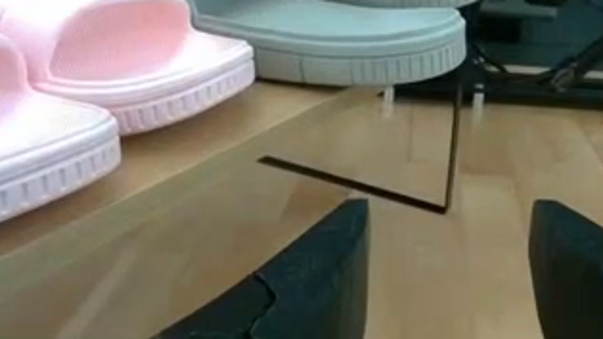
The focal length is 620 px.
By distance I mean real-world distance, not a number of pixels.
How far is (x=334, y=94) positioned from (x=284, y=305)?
226mm

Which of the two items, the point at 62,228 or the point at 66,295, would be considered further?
the point at 66,295

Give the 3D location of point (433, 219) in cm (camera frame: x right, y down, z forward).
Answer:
(10.4, 3.9, 48.1)

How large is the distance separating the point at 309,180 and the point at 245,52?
30.2cm

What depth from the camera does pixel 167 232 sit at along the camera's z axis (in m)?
0.468

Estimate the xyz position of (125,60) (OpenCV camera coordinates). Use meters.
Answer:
(-0.063, -0.040, 0.234)

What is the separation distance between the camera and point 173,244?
45.5 cm

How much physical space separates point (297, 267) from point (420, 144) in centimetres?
55.3

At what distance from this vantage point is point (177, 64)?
9.38 inches

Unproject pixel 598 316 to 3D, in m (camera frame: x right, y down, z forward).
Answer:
(0.036, 0.018, 0.073)

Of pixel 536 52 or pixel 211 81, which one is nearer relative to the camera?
pixel 211 81

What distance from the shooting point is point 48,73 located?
210 mm

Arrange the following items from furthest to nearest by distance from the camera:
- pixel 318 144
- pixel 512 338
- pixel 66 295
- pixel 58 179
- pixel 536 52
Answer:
pixel 536 52 → pixel 318 144 → pixel 66 295 → pixel 512 338 → pixel 58 179

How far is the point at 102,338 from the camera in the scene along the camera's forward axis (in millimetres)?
369

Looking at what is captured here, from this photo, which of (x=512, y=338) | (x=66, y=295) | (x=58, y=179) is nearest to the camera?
(x=58, y=179)

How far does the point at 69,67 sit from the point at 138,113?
0.027m

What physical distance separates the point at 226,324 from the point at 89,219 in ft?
0.438

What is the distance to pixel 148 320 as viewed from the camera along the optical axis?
0.381m

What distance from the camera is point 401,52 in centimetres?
27.3

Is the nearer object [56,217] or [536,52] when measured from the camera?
[56,217]

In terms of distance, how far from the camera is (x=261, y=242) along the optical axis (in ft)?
1.497

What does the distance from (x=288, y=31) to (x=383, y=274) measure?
0.199 metres

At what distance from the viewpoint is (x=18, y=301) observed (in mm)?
401
